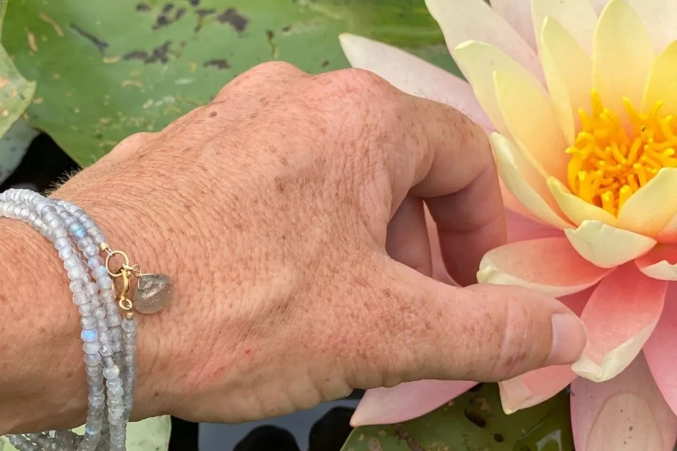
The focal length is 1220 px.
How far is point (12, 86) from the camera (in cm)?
41.7
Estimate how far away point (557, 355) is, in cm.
33.2
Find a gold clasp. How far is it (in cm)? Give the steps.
Location: (121, 274)
Edge pixels: (104, 242), (132, 314)
Size in the image = √((132 - 104)² + (314 - 242)²) = 77 px
Real size ≈ 1.9 cm
Distance = focal length × real size / size in the image = 1220 × 1.9 / 77 = 30.1 cm
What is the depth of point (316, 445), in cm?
42.2
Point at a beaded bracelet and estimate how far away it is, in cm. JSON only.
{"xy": [95, 326], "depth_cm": 28.8}
